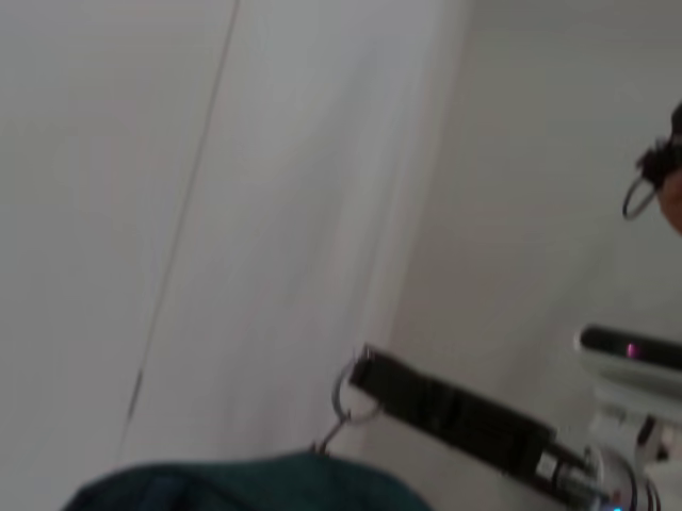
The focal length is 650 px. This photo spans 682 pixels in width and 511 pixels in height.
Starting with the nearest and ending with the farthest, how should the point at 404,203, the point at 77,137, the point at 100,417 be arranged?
the point at 77,137, the point at 100,417, the point at 404,203

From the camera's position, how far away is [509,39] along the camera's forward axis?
160.0cm

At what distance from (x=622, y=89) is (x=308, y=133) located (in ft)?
3.32

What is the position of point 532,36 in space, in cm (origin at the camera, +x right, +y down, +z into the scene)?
(47.9, -53.8, 158.3)

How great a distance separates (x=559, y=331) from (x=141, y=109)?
1200 millimetres

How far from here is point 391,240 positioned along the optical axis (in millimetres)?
1354

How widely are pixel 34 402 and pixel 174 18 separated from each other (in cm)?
30.5

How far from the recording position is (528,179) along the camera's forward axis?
5.033ft

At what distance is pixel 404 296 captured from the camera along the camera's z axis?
158.9 cm

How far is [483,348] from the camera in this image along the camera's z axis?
1.51 metres

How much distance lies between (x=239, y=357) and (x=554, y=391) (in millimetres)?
929

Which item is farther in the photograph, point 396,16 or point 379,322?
point 379,322

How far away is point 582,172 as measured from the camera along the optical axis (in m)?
1.50

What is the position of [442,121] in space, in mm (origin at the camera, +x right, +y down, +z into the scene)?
(266, -335, 1591)

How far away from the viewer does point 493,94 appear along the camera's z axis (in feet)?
5.22

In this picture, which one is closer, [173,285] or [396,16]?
[173,285]

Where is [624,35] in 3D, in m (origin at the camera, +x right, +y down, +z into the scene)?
(0.674, -0.518, 1.518)

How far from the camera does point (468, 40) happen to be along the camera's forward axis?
1.63m

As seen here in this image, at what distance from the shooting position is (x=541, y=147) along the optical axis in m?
1.53

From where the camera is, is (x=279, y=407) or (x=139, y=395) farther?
(x=279, y=407)

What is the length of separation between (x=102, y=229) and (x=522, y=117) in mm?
1284

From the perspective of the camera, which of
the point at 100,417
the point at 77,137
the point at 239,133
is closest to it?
the point at 77,137

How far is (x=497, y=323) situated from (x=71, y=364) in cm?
117.4
